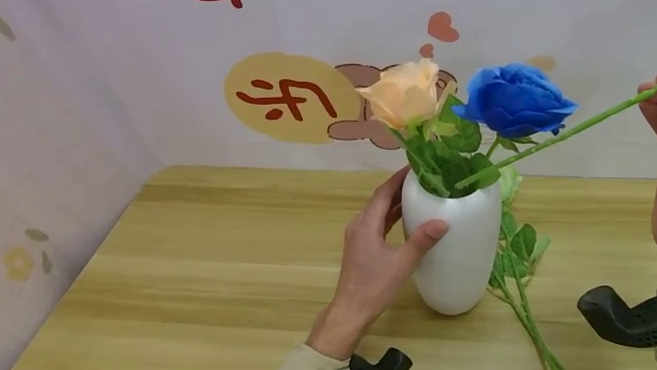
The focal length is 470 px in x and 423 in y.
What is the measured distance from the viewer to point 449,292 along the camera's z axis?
48.0cm

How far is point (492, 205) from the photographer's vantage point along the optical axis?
0.390 m

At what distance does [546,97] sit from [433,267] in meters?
0.216

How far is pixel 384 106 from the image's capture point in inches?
14.79

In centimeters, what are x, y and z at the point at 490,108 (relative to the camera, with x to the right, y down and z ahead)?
(12.0, -6.4, 33.0)

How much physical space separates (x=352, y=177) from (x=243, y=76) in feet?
0.772

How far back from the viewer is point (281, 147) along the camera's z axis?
0.718 m

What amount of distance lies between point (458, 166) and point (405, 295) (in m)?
0.245

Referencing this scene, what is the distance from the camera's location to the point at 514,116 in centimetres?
30.7

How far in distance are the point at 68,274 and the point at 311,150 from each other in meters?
0.356

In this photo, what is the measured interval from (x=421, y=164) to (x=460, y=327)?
0.262m

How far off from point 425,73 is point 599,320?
23.3cm

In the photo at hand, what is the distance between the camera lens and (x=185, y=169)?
81.4 cm

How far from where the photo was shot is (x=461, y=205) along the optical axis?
0.371m

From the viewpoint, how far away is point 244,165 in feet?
2.437

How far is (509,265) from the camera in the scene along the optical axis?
57.5 cm

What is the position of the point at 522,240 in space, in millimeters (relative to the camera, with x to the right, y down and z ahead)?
(251, 83, 584)

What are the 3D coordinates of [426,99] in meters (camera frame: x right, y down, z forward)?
(0.074, -0.073, 0.348)
